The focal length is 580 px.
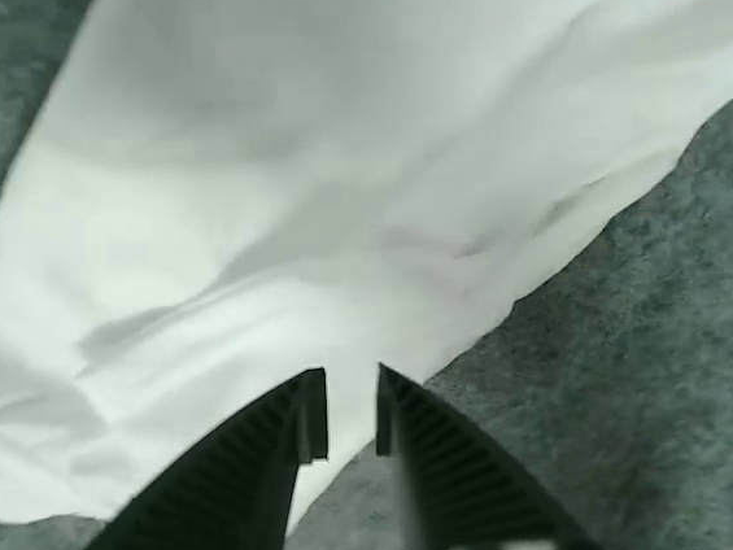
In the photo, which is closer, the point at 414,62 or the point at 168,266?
the point at 414,62

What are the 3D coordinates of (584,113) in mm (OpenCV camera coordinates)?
(60, -45, 165)

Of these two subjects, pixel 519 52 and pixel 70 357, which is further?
pixel 70 357

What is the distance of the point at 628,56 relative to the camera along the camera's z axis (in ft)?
0.521

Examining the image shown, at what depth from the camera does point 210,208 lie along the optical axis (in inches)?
6.71

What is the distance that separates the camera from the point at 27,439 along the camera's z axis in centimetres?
20.2

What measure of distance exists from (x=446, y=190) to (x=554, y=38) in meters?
0.048

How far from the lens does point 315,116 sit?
6.33 inches

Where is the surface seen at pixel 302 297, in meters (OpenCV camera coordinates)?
(-0.020, 0.007, 0.184)

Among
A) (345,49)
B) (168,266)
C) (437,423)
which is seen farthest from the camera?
(168,266)

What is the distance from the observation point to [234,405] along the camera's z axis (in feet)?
0.655

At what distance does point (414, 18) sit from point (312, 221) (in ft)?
0.200

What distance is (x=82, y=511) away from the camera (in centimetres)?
21.6

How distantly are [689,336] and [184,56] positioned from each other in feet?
0.583

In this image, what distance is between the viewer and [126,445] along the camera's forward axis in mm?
205

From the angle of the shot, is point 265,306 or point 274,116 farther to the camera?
point 265,306

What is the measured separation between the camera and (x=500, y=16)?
153 mm

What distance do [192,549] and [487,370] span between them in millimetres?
135

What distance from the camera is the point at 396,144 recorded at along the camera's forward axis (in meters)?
0.165

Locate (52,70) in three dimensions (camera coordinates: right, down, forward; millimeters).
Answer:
(-82, -53, 154)

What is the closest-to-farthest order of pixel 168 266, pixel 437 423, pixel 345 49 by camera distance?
pixel 437 423 → pixel 345 49 → pixel 168 266

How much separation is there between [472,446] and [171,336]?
0.118 meters

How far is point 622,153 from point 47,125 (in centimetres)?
16.0
